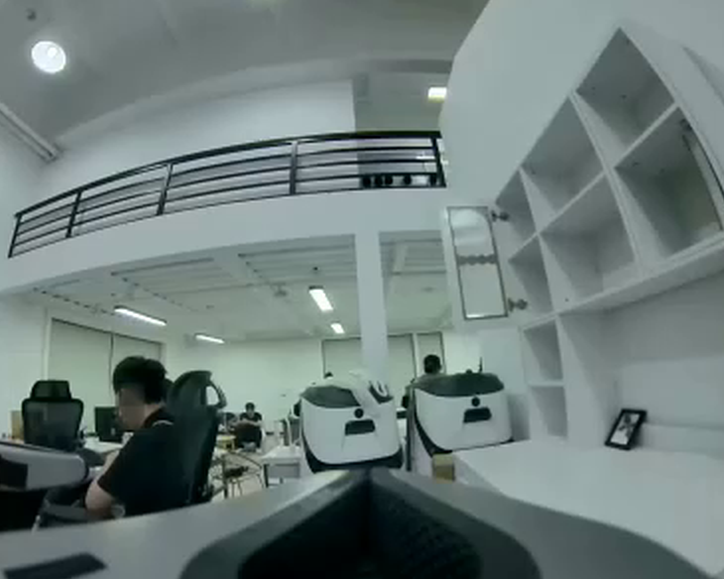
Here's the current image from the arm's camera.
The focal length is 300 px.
Looking through the camera, the point at <556, 82> is about 111 centimetres away.
The range offset of the point at <312, 46> beyond the point at <197, 433> is 227 centimetres.
Comparing the point at <469, 229> and the point at <441, 141>, the smaller distance from the camera belongs to the point at <469, 229>.
The vector from the point at <580, 492> to the point at <197, 433> has a length of 122 centimetres.
In this image, the depth of the point at <110, 141> is roughly 363 centimetres.
Relative to the camera, the point at <580, 492> sits at a depth of 53 centimetres.
